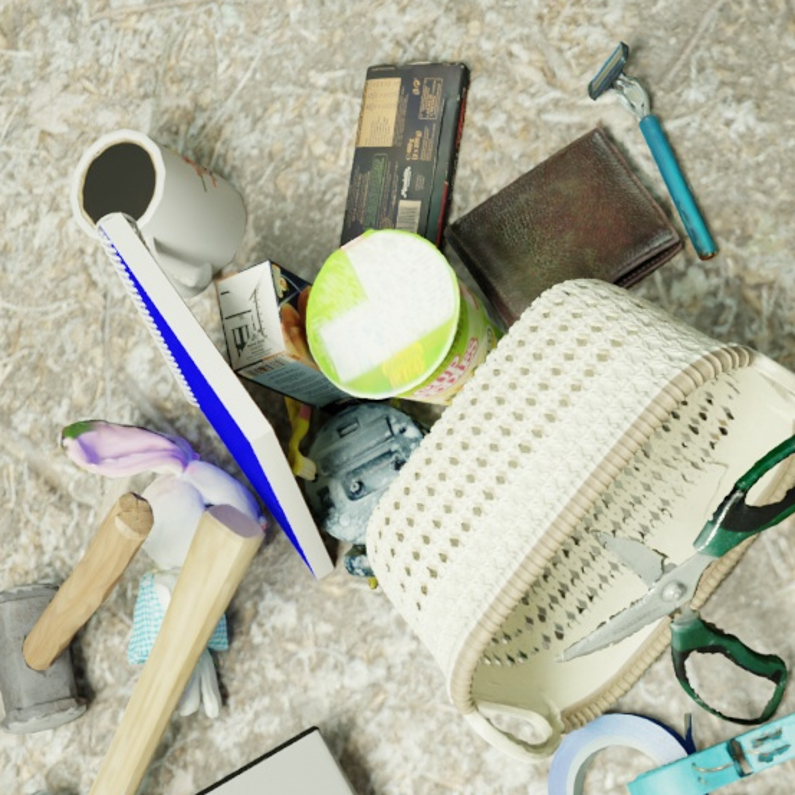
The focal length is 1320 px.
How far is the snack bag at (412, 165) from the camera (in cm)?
86.9
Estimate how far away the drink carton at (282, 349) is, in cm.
81.4
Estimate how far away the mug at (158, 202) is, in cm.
88.6
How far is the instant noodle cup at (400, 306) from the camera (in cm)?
79.9
